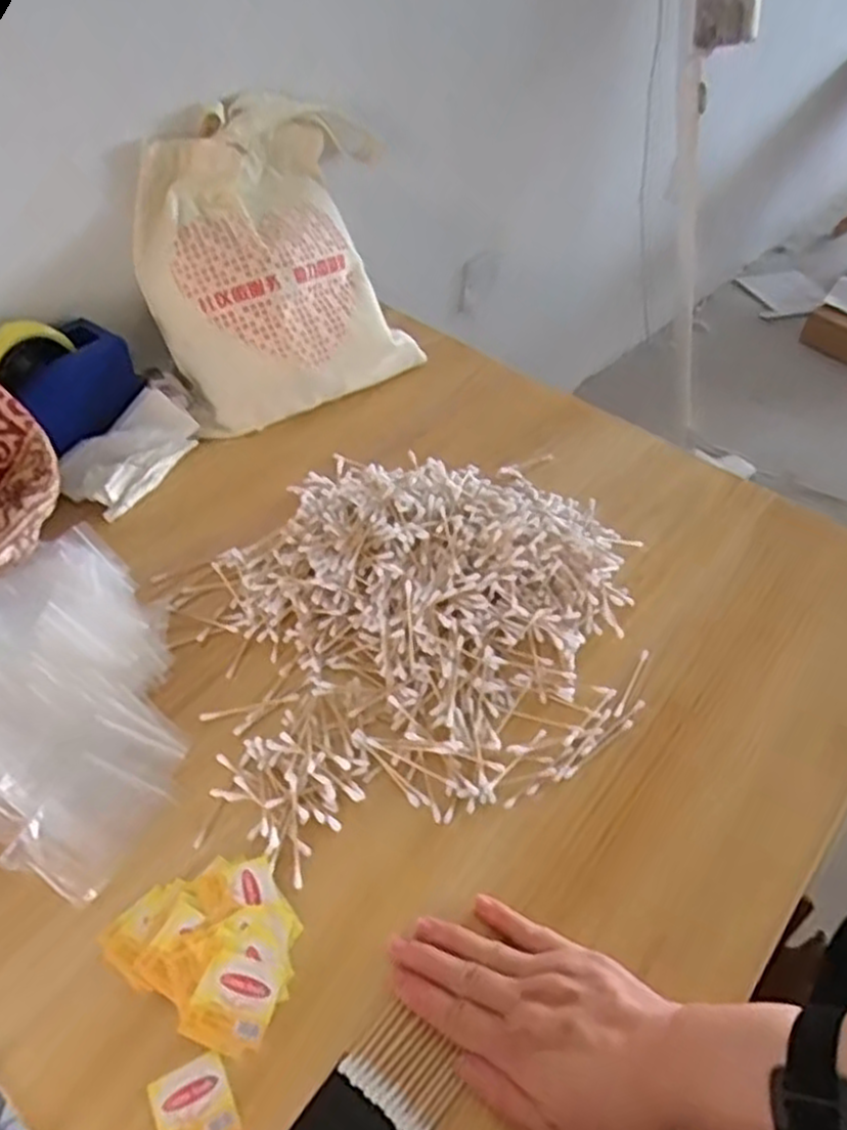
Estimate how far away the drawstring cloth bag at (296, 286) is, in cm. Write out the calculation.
Edges: (212, 104), (329, 402)
Actual span ≈ 33.6 cm
Apparent span = sqrt((329 - 212)^2 + (402 - 104)^2) = 320 px
Focal length ≈ 800 px
Depth = focal length * actual span / apparent span = 800 * 33.6 / 320 = 84.0 cm
